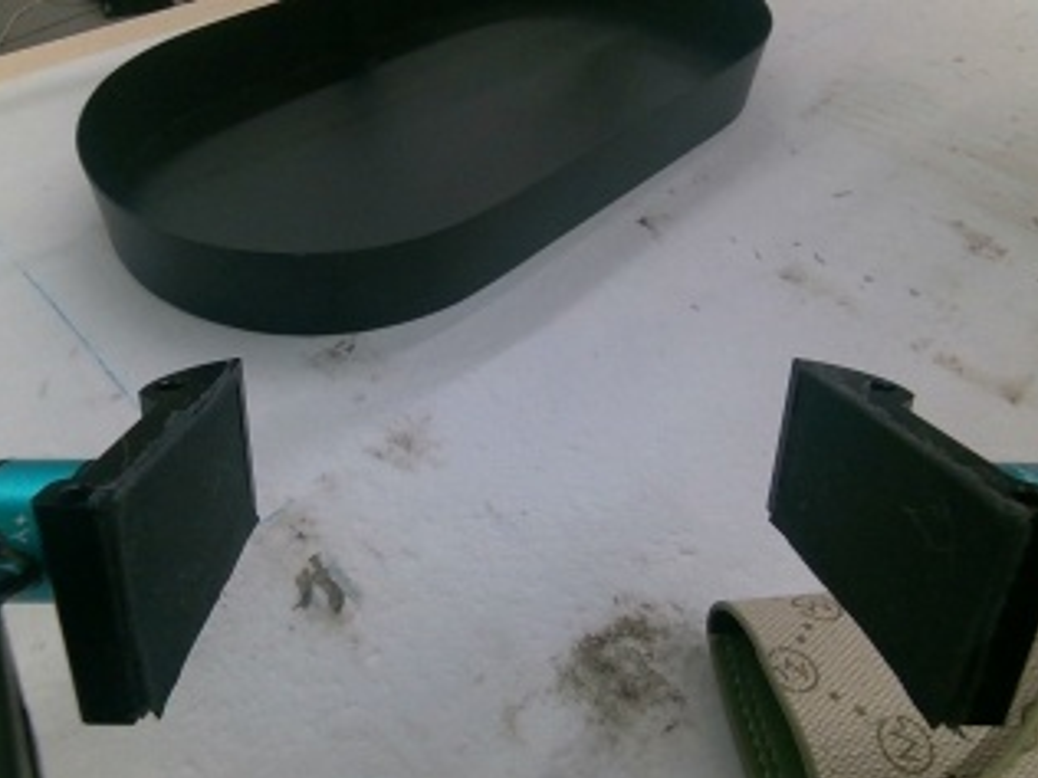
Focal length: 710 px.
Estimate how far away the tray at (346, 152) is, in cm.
24.9
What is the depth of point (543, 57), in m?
0.335
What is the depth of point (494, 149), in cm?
27.8
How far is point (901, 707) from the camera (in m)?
0.116
